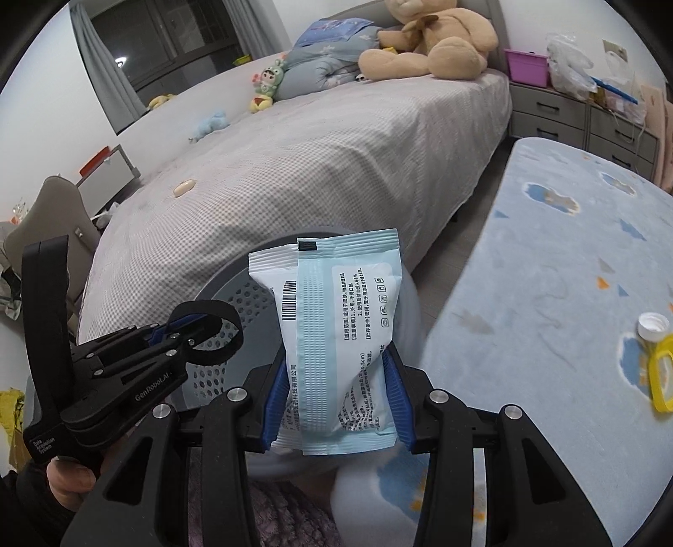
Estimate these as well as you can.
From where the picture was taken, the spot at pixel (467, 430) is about 56 millimetres away.
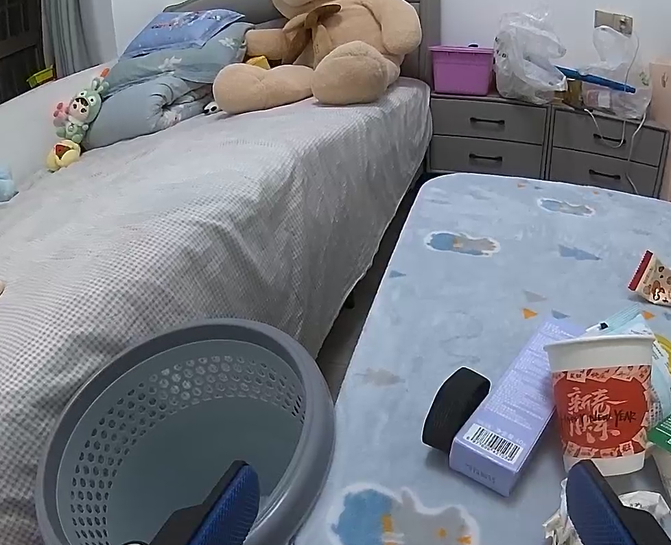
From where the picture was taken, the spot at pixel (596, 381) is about 193 millimetres away.
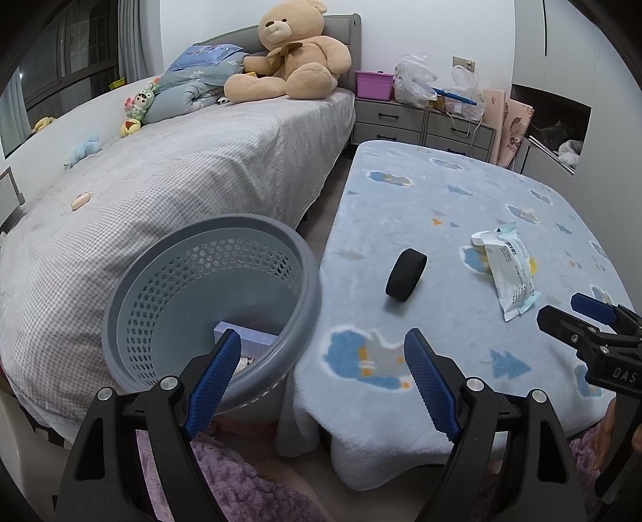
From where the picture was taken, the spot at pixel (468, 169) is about 503 millimetres away.
